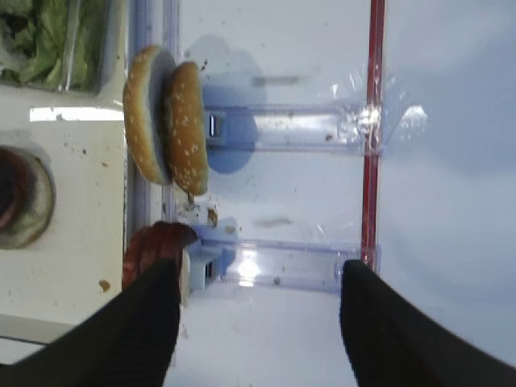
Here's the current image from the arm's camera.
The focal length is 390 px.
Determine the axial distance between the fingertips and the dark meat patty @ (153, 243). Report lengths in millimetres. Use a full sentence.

Moving straight along its axis, the tool tip reaches the level of the dark meat patty @ (153, 243) after 148mm.

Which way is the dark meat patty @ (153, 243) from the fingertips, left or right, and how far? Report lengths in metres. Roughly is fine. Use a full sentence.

Laterally, the dark meat patty @ (153, 243) lies away from the gripper tips by 0.08m to the left.

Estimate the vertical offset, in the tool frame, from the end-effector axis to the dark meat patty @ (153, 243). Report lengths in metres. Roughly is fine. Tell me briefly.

The gripper should go 0.07m down.

